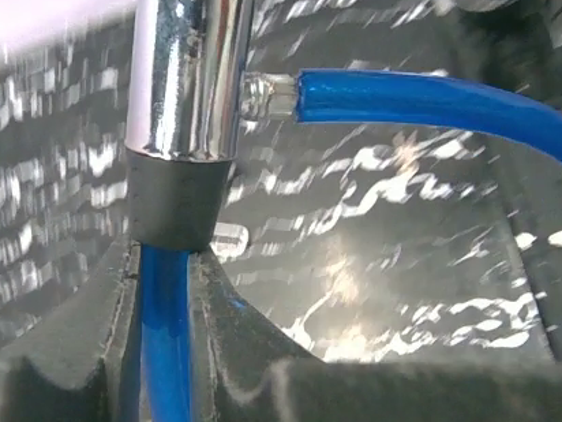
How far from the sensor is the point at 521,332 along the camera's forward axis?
0.51 metres

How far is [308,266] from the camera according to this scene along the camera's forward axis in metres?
0.58

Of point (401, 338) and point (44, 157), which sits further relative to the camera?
point (44, 157)

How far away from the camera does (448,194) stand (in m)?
0.57

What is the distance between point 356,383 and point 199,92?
3.51 inches

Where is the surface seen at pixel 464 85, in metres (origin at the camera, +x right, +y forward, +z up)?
(0.045, 0.155, 0.031)

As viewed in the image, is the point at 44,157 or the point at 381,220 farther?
the point at 44,157

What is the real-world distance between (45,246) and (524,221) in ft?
1.70

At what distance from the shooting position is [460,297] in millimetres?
533

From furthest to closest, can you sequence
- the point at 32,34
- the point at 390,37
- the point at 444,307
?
1. the point at 32,34
2. the point at 390,37
3. the point at 444,307

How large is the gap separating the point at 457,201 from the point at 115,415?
0.52 m

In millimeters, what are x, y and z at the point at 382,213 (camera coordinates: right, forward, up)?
(92, 582, -2)

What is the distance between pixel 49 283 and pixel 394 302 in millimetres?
394

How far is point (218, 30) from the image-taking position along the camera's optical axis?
113 millimetres

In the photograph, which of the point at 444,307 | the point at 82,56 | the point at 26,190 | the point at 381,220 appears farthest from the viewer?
the point at 82,56

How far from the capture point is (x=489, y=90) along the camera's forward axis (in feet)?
0.52

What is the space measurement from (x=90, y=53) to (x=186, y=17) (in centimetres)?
76.3

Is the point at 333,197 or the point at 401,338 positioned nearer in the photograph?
the point at 401,338

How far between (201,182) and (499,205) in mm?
475

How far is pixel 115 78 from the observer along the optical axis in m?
0.77

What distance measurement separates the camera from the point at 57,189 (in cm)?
72.8

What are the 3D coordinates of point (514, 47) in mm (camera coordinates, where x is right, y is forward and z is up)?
(216, 593, 155)

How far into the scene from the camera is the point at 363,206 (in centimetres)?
59.0
